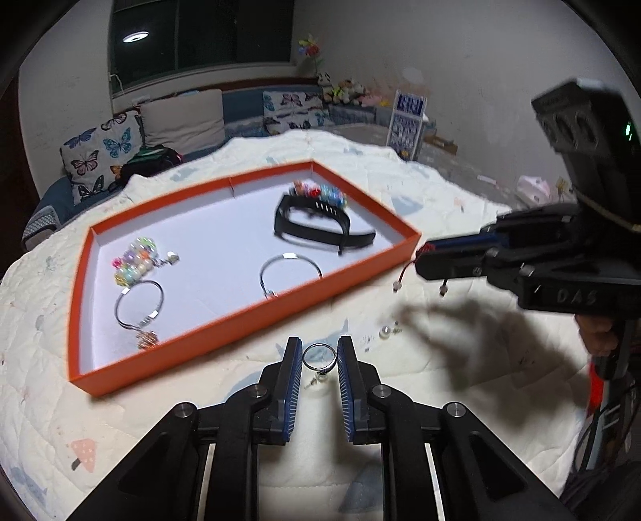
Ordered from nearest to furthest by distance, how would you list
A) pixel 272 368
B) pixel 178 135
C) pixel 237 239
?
pixel 272 368, pixel 237 239, pixel 178 135

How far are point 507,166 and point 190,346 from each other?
6.582 feet

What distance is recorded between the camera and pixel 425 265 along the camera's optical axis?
13.6 centimetres

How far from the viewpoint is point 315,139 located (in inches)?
17.60

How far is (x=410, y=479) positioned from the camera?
41 millimetres

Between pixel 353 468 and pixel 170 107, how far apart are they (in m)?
1.919

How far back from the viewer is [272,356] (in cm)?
15.0

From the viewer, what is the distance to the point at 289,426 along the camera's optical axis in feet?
0.240

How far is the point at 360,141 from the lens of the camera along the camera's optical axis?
506mm

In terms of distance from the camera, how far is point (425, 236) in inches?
9.63

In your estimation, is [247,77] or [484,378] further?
[247,77]

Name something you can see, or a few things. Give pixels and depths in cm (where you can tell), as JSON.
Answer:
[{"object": "silver ring", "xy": [319, 358]}, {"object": "orange tray", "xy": [248, 321], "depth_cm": 14.4}]

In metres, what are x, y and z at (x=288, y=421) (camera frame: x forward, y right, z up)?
(0.073, -0.011, -0.048)

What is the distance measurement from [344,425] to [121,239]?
0.285 meters

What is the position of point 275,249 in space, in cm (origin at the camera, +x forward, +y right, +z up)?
(21.6, -4.1, 2.6)

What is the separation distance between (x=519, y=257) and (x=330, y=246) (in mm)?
162

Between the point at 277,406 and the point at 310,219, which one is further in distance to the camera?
the point at 310,219

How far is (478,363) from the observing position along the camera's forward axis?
14.9 cm
